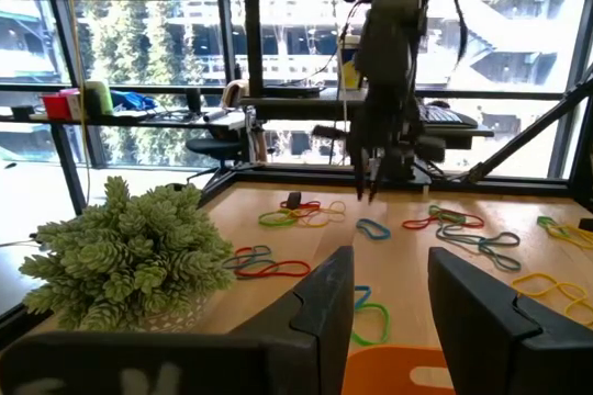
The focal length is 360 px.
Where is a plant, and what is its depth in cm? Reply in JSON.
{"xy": [137, 257], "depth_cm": 26.8}
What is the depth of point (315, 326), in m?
0.061
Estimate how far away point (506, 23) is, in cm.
254.3
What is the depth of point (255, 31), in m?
1.058
